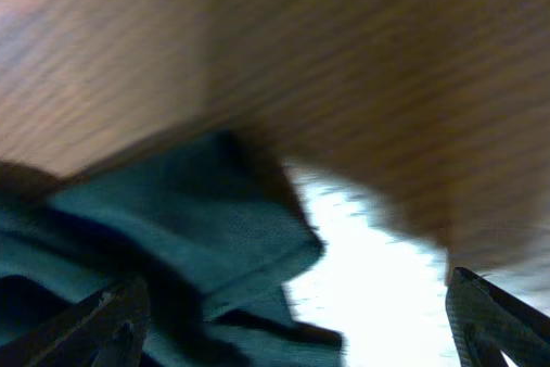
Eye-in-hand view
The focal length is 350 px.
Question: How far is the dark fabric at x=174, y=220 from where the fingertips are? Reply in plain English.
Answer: Measured from the fingertips, the dark fabric at x=174, y=220 is 5 cm away.

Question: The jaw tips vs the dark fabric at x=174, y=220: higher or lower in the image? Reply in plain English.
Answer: The jaw tips are lower in the image.

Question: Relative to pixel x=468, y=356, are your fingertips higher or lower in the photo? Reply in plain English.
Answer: In the photo, the fingertips appear higher than pixel x=468, y=356.

